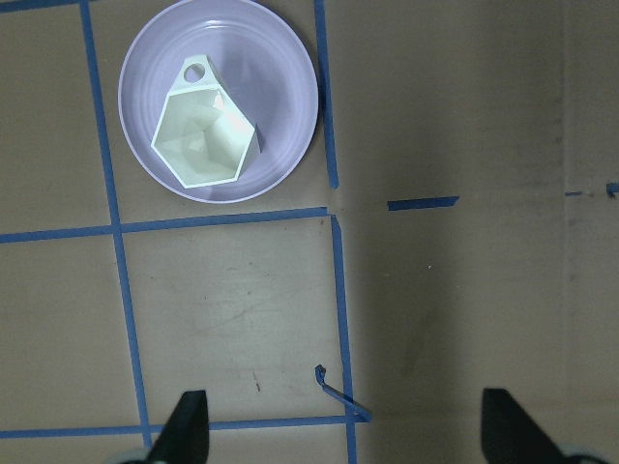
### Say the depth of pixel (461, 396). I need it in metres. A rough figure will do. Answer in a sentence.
Along the camera's viewing axis, pixel (461, 396) is 0.50 m out.

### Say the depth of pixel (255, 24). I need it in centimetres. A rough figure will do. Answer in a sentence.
Pixel (255, 24) has a depth from the camera of 44 cm.

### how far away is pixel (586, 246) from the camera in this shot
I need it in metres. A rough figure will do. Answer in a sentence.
Pixel (586, 246) sits 0.47 m from the camera.

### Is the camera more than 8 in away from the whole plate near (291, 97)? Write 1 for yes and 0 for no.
1

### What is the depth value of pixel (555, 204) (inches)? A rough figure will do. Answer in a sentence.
The camera is separated from pixel (555, 204) by 18 in.

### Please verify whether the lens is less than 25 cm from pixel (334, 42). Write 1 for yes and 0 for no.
0

